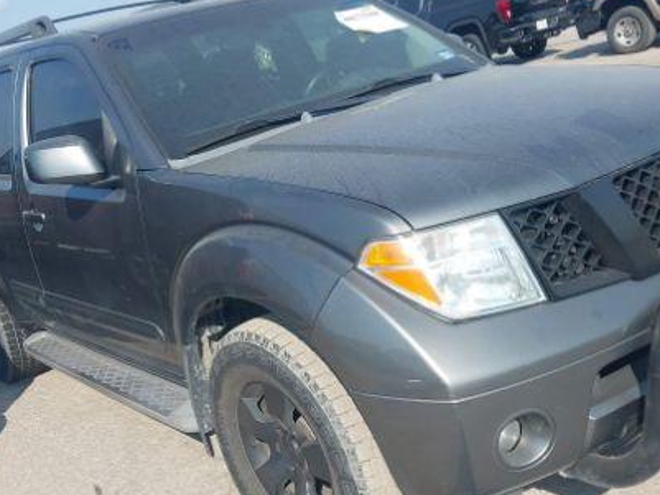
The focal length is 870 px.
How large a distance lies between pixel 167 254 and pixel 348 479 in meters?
1.05

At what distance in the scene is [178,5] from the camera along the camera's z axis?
3.94 metres

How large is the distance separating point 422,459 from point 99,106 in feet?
6.24

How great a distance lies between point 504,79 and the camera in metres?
3.39

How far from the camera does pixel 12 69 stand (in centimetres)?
411

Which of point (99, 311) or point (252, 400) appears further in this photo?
point (99, 311)

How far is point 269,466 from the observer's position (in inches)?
113

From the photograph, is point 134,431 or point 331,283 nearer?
point 331,283

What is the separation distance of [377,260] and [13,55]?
2.69 meters

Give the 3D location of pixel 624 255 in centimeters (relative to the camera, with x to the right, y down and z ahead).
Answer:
(77, 2, 232)

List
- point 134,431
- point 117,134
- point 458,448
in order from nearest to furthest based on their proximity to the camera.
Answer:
point 458,448 → point 117,134 → point 134,431

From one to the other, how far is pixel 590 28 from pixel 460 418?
13974 mm

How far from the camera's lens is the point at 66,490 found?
371 centimetres

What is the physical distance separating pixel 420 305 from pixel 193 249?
0.95m

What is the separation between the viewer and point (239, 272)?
2587 mm

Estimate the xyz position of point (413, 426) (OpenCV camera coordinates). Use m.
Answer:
(0.22, 0.46, 2.24)

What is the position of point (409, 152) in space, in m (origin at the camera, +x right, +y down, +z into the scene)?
(0.23, -0.28, 2.56)

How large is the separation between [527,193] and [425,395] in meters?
0.59

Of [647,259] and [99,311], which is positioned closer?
[647,259]

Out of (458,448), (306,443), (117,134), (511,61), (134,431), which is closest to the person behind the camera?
(458,448)

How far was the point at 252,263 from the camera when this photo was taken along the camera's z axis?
2534 mm

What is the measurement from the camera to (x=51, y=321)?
14.1ft

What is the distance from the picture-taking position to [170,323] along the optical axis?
3188 millimetres
